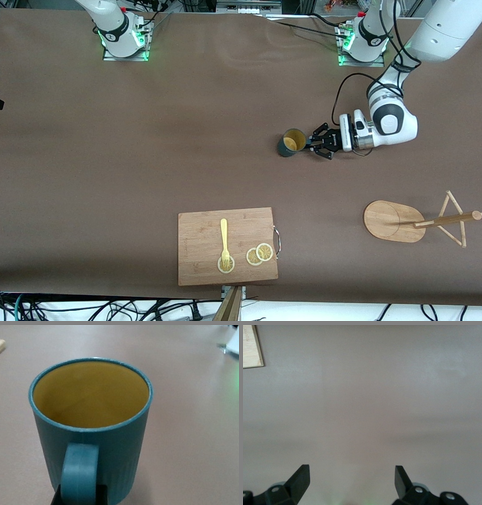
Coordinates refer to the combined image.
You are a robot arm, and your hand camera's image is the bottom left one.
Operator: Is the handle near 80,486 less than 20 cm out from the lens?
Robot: yes
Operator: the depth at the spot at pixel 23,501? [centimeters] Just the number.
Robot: 21.3
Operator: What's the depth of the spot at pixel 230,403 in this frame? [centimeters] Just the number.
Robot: 48.5
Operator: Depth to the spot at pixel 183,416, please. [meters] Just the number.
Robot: 0.406
